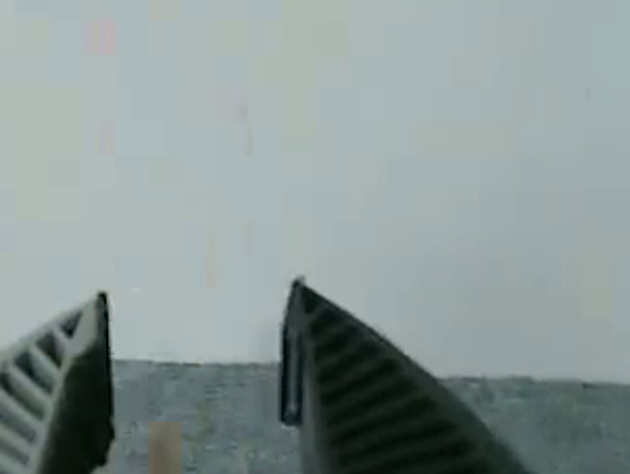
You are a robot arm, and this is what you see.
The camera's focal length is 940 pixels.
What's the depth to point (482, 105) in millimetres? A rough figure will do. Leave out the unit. 359
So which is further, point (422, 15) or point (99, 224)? point (99, 224)
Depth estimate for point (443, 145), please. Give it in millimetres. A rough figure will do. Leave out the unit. 368
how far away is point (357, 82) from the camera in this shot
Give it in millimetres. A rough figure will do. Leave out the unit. 357
